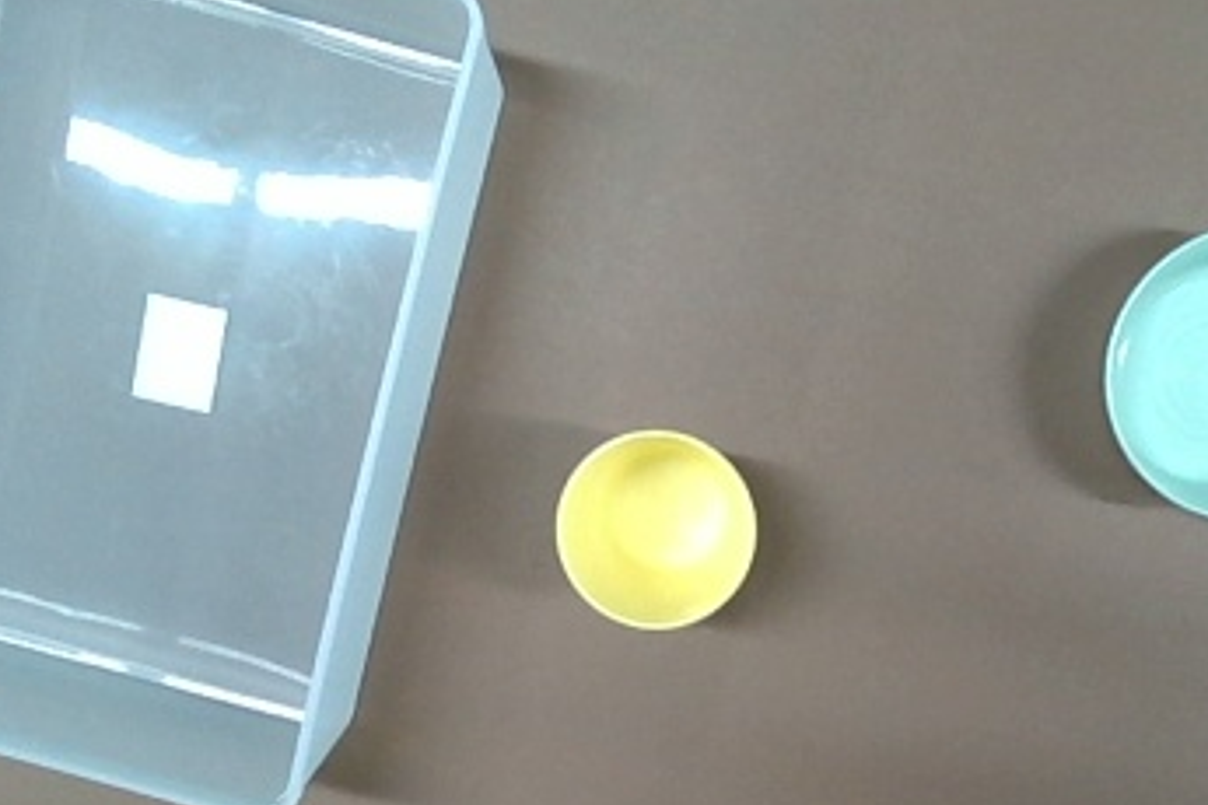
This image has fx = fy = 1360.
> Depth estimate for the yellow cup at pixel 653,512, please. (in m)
0.599m
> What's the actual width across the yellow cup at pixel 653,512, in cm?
8.1cm
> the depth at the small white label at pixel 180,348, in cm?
59.2cm
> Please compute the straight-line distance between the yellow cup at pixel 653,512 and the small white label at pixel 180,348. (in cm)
21.9cm
